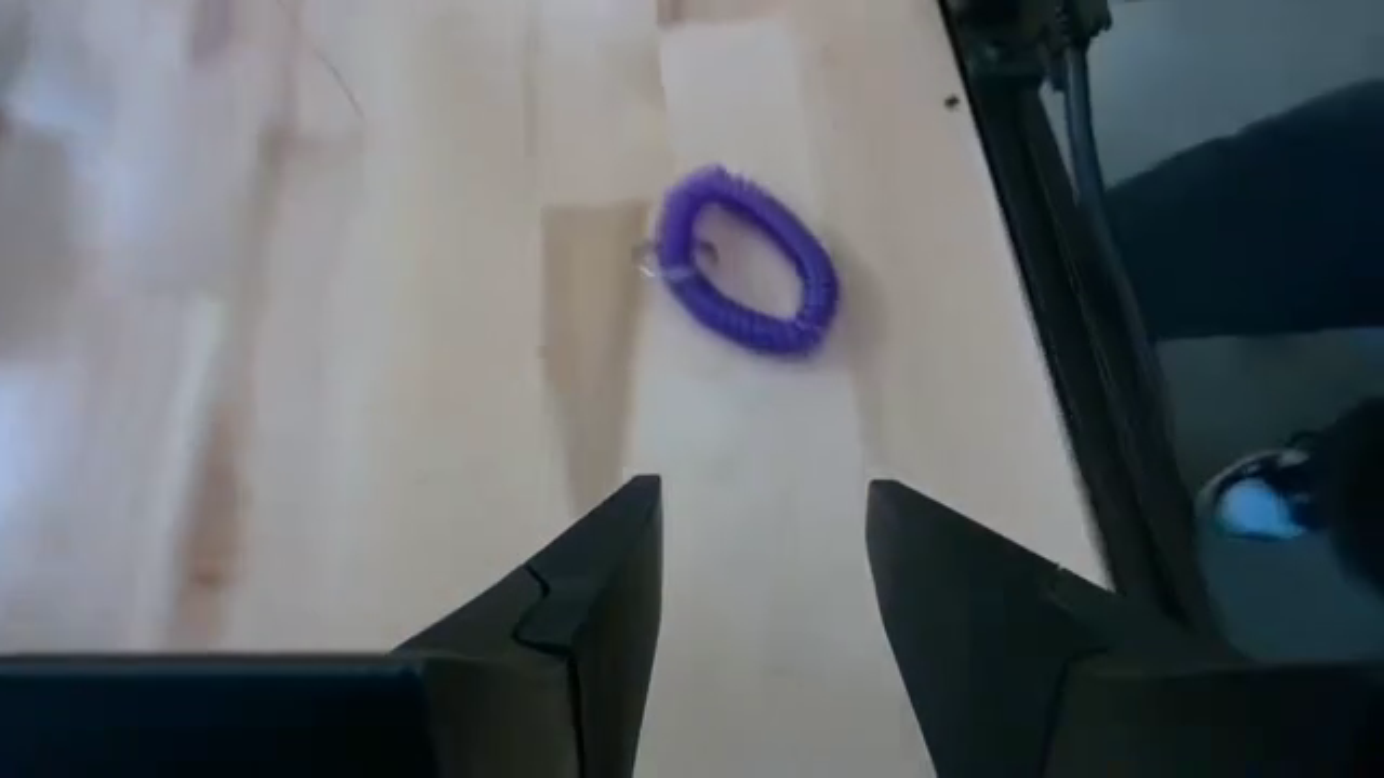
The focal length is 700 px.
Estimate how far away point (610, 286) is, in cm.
19.8
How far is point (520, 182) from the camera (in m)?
0.213
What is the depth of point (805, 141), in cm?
21.4
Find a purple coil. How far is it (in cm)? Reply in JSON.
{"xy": [766, 333], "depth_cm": 18.2}
